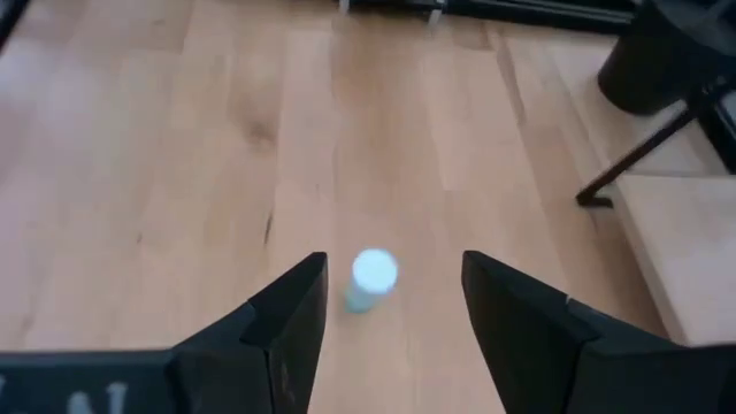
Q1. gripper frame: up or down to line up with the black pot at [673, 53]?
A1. Move the gripper up.

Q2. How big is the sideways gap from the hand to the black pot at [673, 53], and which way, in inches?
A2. 11.1 in to the right.

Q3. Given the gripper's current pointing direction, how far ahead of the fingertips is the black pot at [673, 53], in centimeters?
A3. Roughly 28.9 cm ahead of the tips.

